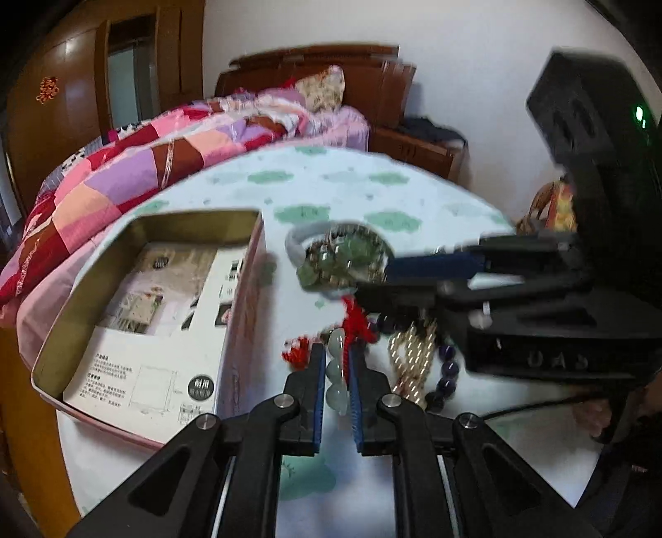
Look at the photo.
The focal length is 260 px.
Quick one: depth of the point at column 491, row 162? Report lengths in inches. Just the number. 51.1
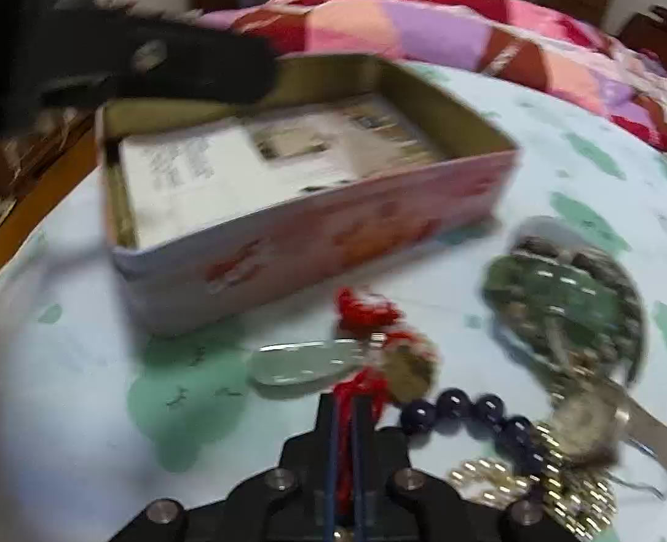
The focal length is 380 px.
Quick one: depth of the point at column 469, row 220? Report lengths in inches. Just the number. 7.3
